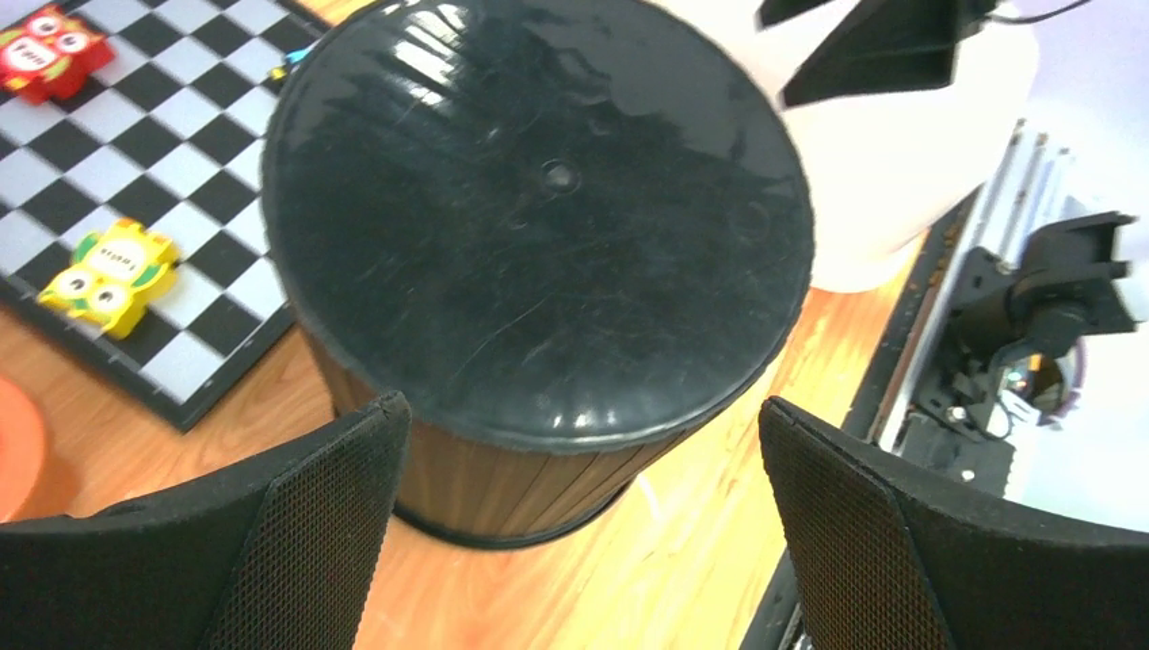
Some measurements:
width of the yellow toy in scene: 5.8cm.
the yellow toy observed depth: 37.3cm.
the chessboard depth (from camera): 42.4cm.
